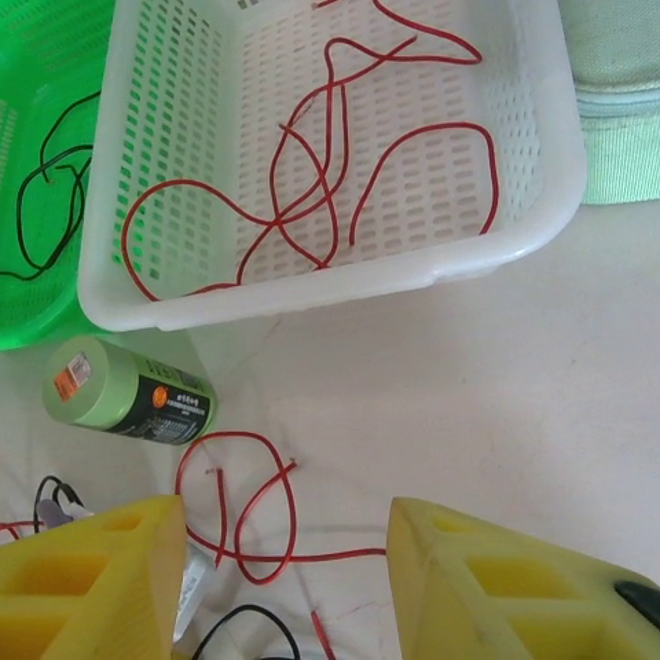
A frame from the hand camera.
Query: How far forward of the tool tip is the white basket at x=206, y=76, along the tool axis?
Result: Approx. 40.8 cm.
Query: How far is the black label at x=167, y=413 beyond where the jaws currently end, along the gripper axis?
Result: Approx. 19.8 cm.
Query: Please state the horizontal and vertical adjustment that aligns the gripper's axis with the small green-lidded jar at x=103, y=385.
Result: 9.4 cm left, 8.0 cm down.
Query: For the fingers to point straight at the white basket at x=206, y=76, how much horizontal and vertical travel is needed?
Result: 6.4 cm left, 6.0 cm up.
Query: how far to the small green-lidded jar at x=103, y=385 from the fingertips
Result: Approx. 20.8 cm.
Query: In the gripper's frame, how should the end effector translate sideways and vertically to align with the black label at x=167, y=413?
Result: 7.1 cm left, 11.8 cm down.
